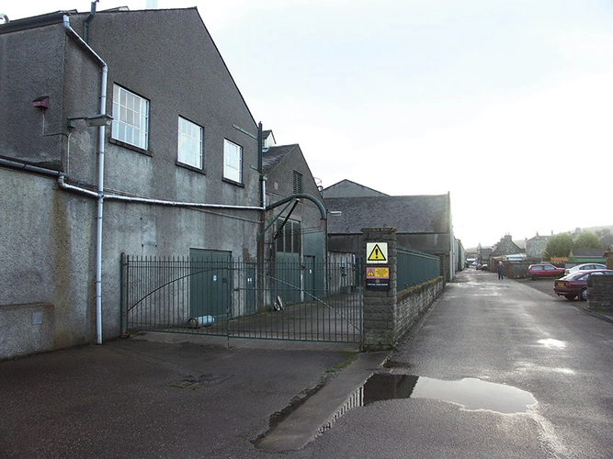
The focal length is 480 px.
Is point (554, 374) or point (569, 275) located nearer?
point (554, 374)

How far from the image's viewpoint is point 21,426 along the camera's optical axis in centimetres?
523

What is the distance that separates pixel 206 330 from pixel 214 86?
297 inches

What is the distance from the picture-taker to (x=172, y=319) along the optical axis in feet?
40.1

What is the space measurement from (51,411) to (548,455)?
215 inches

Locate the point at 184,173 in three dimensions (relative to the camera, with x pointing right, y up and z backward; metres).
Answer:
(-3.32, 1.54, -13.03)

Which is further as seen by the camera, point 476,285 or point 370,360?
point 476,285

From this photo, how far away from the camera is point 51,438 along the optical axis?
4.91 m

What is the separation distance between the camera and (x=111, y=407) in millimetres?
5975

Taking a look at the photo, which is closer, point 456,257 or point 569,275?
point 569,275

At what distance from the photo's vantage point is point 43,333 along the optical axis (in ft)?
29.0

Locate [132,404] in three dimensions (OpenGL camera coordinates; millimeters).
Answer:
(-2209, -2227, -6100)

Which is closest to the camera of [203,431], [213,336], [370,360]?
[203,431]

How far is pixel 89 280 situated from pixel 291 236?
35.0ft

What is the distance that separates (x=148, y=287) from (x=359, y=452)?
8194mm

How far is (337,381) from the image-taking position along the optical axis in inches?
287

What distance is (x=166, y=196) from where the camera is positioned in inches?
484

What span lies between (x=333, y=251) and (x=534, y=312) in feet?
34.6

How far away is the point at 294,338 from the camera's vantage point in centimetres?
1030

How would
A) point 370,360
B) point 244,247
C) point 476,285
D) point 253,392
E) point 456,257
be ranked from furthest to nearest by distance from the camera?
point 456,257 → point 476,285 → point 244,247 → point 370,360 → point 253,392

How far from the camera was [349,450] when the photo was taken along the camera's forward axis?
458 cm

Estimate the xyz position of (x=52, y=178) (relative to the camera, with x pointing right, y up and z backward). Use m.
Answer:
(-4.85, 0.98, -9.18)

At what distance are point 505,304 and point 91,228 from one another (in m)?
17.0
